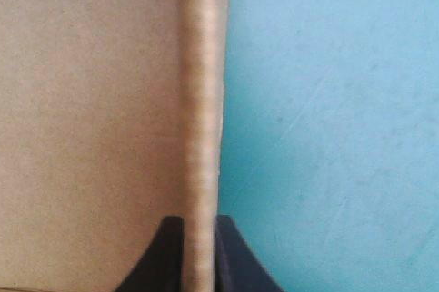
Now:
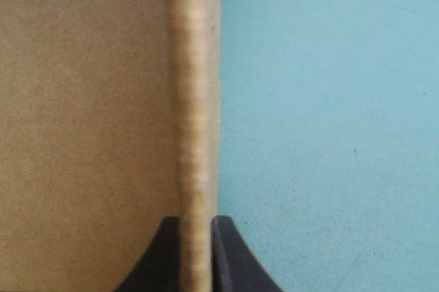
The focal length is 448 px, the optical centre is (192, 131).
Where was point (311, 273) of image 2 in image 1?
[387, 201]
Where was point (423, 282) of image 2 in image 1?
out of view
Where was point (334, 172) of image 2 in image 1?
out of view
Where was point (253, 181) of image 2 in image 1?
[277, 43]
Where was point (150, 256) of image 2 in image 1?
on the gripper
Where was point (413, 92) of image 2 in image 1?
out of view
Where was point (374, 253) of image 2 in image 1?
out of view
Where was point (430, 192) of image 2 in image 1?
out of view
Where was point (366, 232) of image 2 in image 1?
out of view
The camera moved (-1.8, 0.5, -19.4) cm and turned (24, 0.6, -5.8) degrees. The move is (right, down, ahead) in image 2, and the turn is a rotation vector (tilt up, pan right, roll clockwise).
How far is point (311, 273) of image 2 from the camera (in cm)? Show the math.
In image 1: (387, 201)
Lens distortion: small
Corrected for the turn = (387, 201) rotated by (-24, -0.6, 5.8) degrees = (397, 444)
Shift in y = 444 - 273 = 171 px
Pixels from centre = 444 - 131 = 313 px
Depth = (focal length · move down - pixels from centre · move ahead) / shift = (448 · 0.5 - 313 · (-19.4)) / 171 = (224 - (-6072.2)) / 171 = 6296.2 / 171 = 36.8 cm
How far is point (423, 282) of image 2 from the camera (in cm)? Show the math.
In image 1: out of view, so can't triangulate
Estimated depth ≈ 36.3 cm
